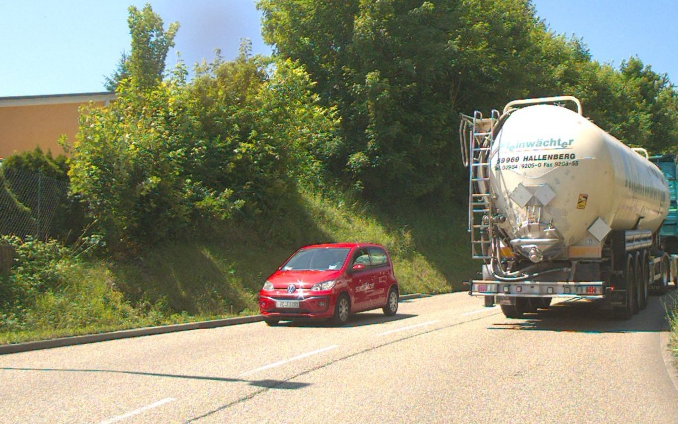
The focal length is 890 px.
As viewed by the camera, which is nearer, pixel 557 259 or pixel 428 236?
pixel 557 259

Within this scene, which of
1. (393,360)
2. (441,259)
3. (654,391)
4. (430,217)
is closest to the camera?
(654,391)

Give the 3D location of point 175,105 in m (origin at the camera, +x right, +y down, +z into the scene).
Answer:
(-4.14, -2.57, 22.86)

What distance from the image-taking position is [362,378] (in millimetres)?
10497

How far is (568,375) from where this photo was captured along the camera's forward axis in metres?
10.3

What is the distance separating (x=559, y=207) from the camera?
1477 centimetres

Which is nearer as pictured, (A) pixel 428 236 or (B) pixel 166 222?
(B) pixel 166 222

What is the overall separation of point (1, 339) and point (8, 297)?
1664mm

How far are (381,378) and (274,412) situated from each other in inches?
80.7

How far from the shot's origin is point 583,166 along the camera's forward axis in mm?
14715

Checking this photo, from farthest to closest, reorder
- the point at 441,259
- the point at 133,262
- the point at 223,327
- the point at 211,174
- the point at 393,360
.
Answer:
the point at 441,259
the point at 211,174
the point at 133,262
the point at 223,327
the point at 393,360

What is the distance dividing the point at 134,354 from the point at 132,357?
0.45 m

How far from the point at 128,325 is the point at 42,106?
46.4 ft

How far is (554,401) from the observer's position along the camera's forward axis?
8.74 meters

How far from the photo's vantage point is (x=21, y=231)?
1634cm

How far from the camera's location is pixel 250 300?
20.0 meters

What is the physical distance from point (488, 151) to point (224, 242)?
849 centimetres

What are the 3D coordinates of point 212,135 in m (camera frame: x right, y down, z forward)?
(-3.21, -1.85, 22.81)

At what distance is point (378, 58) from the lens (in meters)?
30.4

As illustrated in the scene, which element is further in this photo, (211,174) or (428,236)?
(428,236)

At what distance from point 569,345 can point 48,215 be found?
1002 cm

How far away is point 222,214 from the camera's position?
68.9 ft

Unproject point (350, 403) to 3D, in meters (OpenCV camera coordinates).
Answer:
(0.11, 1.80, 8.82)
